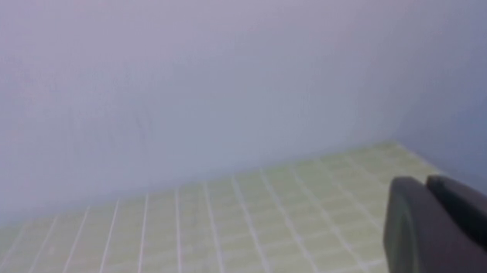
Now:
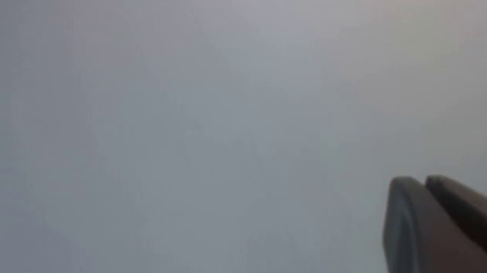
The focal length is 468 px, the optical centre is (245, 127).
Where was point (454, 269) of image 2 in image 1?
on the gripper
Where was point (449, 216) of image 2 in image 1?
on the gripper
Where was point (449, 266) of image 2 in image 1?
on the gripper
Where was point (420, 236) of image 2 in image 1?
on the gripper
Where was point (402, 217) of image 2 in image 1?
on the gripper
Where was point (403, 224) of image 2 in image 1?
on the gripper
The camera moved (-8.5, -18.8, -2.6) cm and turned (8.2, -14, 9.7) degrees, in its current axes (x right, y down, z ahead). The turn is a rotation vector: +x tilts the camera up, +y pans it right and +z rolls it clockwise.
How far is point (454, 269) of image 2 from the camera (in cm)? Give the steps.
Match in image 1: it moves with the camera, so can't triangulate
Estimated depth ≈ 7.4 cm
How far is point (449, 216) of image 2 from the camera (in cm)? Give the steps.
Match in image 1: it moves with the camera, so can't triangulate
Estimated depth ≈ 9.5 cm
